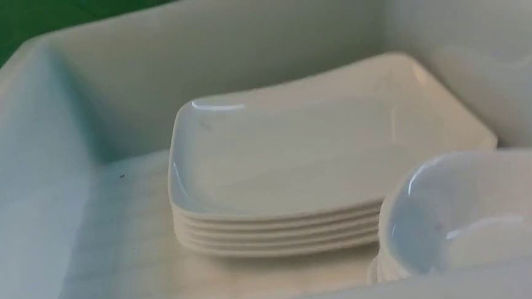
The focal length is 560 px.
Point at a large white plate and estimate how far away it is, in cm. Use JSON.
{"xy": [295, 149], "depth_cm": 45.6}
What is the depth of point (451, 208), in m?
0.288
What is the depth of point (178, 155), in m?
0.472
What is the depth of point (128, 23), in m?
0.557
